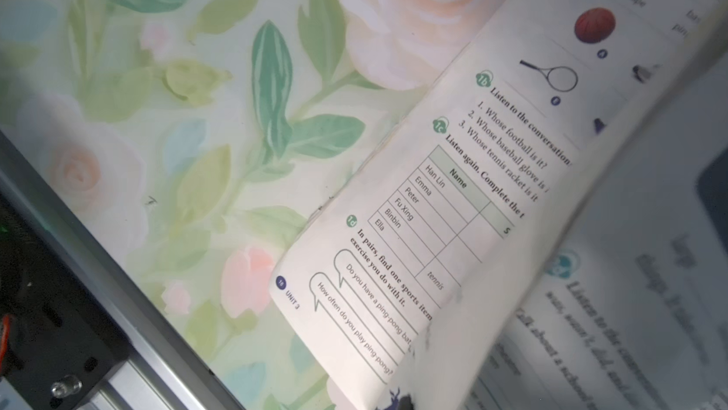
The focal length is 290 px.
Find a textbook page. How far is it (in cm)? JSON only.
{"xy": [584, 33], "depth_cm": 14.1}
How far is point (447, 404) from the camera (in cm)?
10.9
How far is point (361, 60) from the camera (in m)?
0.153
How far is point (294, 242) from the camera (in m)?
0.166
